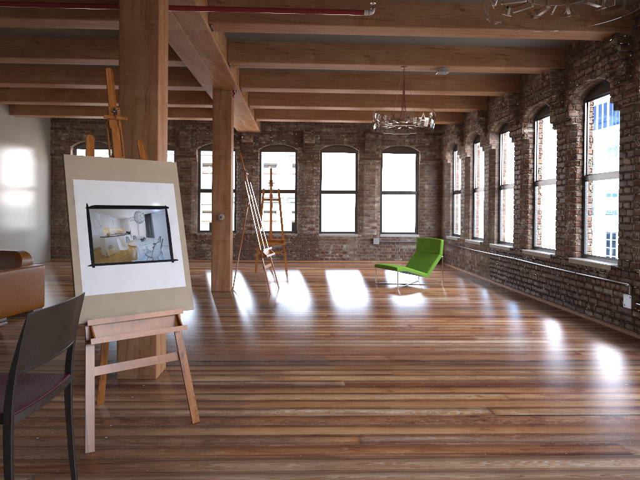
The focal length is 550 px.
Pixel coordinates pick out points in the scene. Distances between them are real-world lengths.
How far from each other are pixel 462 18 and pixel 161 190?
12.3 ft

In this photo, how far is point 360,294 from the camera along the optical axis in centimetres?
830

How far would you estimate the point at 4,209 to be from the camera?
11040mm

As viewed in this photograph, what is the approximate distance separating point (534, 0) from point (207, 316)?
490 cm

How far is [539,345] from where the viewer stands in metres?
5.23

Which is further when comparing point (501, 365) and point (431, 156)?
point (431, 156)

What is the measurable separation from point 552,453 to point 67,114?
36.0ft

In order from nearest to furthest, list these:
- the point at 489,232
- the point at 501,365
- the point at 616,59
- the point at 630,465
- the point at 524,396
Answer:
the point at 630,465 → the point at 524,396 → the point at 501,365 → the point at 616,59 → the point at 489,232

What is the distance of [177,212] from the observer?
11.5 feet

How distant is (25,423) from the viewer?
323cm

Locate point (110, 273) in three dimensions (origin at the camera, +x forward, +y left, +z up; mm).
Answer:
(3125, 1180, -333)

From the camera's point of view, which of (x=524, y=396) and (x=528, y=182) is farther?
(x=528, y=182)

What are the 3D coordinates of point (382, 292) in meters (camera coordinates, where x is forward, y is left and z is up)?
(8.51, -0.96, -1.21)

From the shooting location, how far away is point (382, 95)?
10014 mm

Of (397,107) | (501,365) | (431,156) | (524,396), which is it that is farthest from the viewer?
(431,156)

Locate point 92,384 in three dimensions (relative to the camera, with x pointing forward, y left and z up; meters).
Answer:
(2.94, 1.21, -0.90)

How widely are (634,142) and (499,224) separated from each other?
4.34 metres

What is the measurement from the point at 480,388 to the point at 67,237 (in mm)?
11660

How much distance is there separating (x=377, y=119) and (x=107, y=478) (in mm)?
5306

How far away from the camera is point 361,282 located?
31.7 feet

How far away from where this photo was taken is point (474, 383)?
13.4 feet

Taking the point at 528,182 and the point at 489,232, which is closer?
the point at 528,182

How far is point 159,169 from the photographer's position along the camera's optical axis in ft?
11.5
